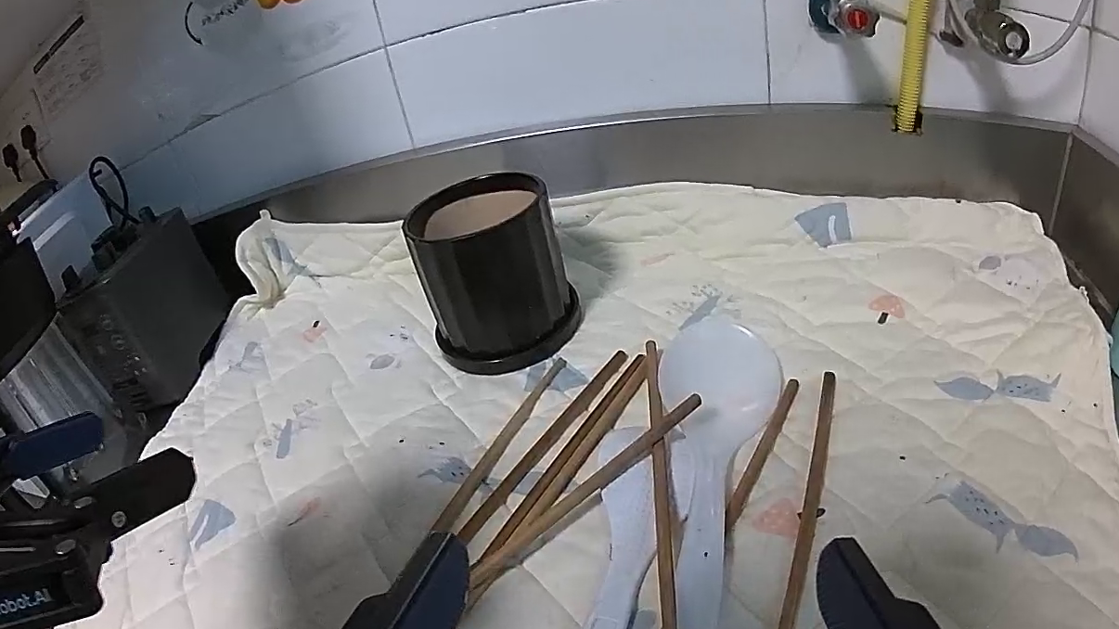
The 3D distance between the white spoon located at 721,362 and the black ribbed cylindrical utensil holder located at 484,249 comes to 16.8 centimetres.
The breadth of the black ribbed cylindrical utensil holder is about 9.6 centimetres.
